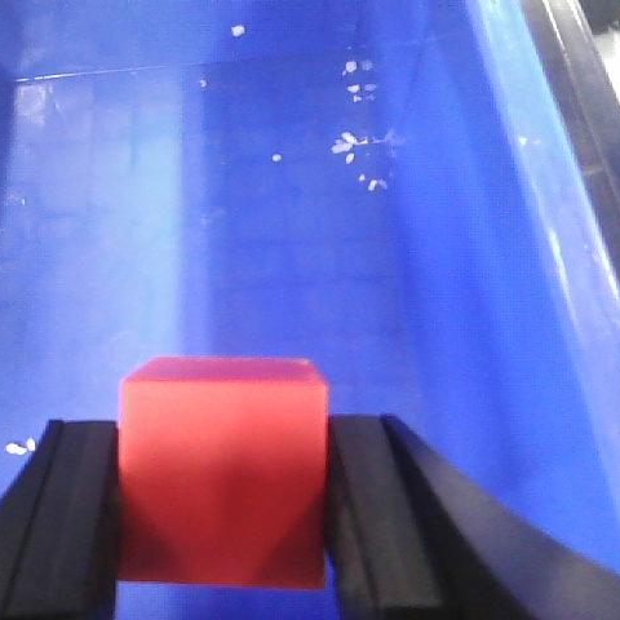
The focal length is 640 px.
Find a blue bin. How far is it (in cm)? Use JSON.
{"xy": [63, 193], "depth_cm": 42.0}
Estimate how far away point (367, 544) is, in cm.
8.2
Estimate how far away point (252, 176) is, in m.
0.41
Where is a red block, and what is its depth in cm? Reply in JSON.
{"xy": [222, 444], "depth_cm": 10.4}
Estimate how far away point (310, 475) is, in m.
0.10
